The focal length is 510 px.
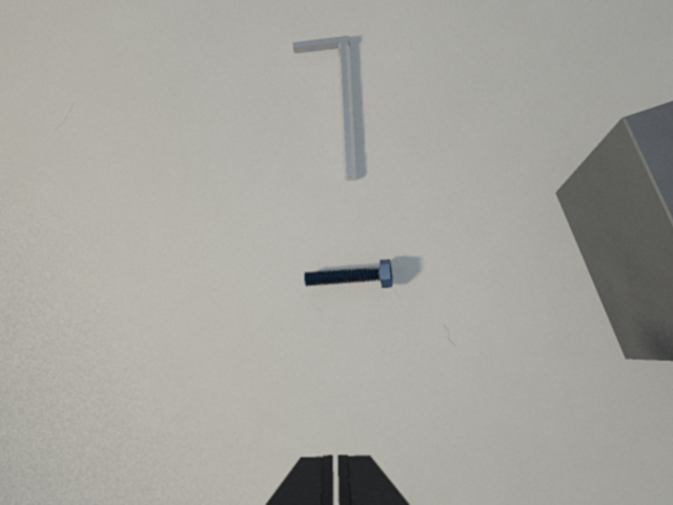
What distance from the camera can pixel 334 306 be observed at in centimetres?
19.2

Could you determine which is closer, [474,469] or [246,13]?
[474,469]

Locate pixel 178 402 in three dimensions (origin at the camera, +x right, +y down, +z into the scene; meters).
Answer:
(-0.060, 0.057, 0.194)

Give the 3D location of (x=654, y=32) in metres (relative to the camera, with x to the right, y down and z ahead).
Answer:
(0.123, -0.085, 0.193)

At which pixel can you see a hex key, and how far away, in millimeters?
(344, 94), 204 millimeters

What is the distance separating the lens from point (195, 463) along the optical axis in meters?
0.189

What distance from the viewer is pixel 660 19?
194 mm

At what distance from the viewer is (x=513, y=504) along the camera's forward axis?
0.558 feet

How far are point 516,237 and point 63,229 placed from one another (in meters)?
0.185

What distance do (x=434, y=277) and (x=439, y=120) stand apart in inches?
2.47

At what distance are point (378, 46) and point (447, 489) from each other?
0.172 meters

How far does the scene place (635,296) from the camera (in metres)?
0.150

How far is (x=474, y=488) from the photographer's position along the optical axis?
17.3 centimetres

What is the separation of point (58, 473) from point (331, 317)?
12.1 cm

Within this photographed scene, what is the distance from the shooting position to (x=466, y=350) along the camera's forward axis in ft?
0.597

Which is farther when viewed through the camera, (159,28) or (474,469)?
(159,28)

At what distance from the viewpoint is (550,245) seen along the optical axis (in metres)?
0.184

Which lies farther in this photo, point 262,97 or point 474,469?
point 262,97

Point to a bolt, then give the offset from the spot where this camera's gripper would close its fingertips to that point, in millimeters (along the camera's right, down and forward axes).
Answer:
[352, 276], offset (6, -34, 88)
